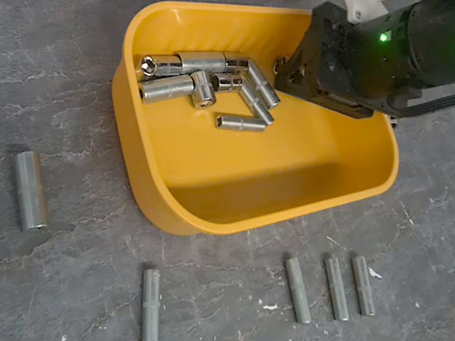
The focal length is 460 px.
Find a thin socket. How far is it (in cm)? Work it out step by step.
Pixel: (32, 207)
Opposite edges: (24, 151), (35, 227)
Span in the image = √((35 − 24)² + (227 − 151)²) = 77 px
Actual span ≈ 4.7 cm
Depth = focal length × actual span / span in the image = 460 × 4.7 / 77 = 28.1 cm
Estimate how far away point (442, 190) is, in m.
0.520
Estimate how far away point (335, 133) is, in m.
0.439
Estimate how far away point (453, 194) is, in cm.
52.8
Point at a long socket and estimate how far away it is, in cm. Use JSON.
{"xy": [151, 272], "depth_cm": 31.6}
